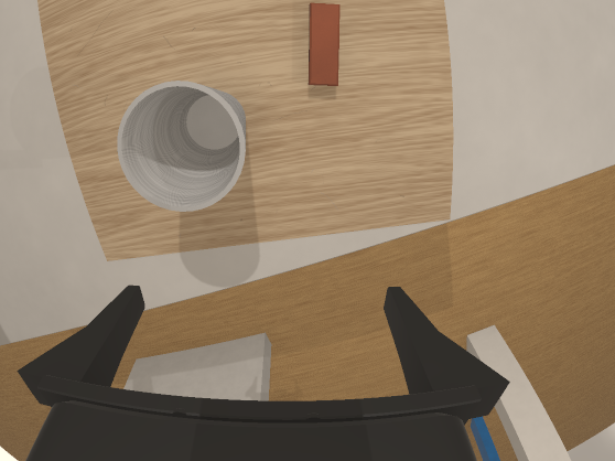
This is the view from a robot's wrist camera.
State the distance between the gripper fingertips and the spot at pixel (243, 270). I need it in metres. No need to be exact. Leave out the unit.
0.20
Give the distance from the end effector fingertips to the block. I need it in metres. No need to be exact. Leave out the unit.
0.20
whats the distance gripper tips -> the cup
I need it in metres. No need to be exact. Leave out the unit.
0.16
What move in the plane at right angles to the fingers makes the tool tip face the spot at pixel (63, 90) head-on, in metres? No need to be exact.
left by 0.19; up by 0.09
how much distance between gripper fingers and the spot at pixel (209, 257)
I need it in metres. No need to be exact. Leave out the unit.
0.20
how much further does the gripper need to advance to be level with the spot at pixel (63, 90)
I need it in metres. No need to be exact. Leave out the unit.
0.17
